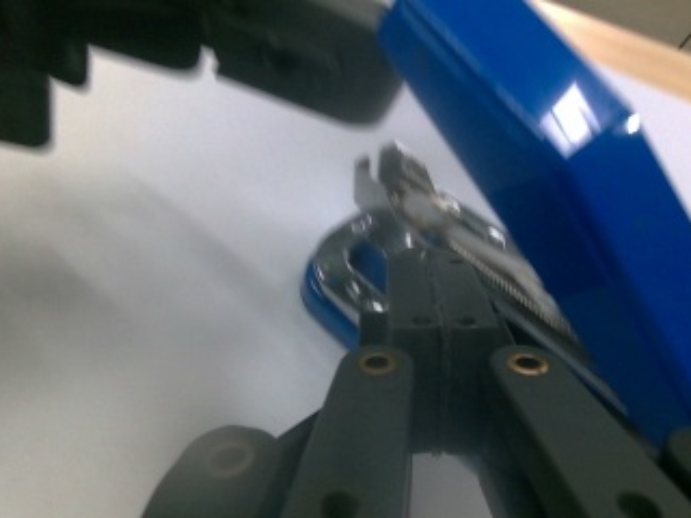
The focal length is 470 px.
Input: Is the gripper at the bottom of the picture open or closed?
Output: It looks closed.
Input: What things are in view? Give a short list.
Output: Blue stapler, dark gripper parts, pale surface, wooden edge
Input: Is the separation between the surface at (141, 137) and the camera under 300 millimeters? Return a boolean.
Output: true
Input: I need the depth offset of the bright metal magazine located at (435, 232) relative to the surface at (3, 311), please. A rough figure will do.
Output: -33 millimeters
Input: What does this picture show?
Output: A close-up from a robot's gripper shows its dark jointed fingers beside a glossy blue and metal object that looks like an open stapler on a pale surface.
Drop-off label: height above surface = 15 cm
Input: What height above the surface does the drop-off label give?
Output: The label gives a height of 15 cm.
